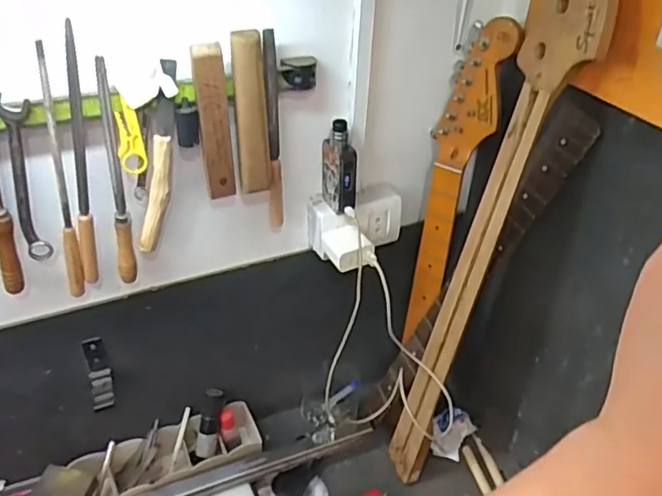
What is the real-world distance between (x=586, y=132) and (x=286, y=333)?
0.516m

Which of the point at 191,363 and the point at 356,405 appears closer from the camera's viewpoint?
the point at 191,363

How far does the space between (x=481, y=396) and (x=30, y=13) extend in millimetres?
803

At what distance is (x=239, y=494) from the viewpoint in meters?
0.836

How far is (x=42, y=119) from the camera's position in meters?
0.539

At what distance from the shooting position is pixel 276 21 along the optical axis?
2.010ft

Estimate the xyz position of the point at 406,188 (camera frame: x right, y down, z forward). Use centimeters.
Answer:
(11.0, -8.7, 82.7)

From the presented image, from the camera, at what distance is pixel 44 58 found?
50.9 centimetres

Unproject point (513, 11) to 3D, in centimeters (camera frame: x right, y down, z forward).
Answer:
(23.0, -29.8, 71.1)

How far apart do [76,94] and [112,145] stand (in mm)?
65

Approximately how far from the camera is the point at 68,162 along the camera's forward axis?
0.574 m

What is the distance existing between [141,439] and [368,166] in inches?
21.05

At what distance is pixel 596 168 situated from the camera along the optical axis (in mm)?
626

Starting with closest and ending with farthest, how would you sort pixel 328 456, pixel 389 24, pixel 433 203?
pixel 389 24 < pixel 433 203 < pixel 328 456

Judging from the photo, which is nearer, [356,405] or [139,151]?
[139,151]

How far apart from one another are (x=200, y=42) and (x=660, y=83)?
43.6 cm

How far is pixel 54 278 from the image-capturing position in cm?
65.4

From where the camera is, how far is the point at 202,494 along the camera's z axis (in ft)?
2.720

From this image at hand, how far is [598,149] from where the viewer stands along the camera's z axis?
0.621 m

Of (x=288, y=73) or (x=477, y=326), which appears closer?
(x=288, y=73)

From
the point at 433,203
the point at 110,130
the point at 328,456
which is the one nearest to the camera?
the point at 110,130

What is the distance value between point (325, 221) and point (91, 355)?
359 mm

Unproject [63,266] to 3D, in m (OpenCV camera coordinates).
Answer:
(-0.305, 0.022, 0.643)
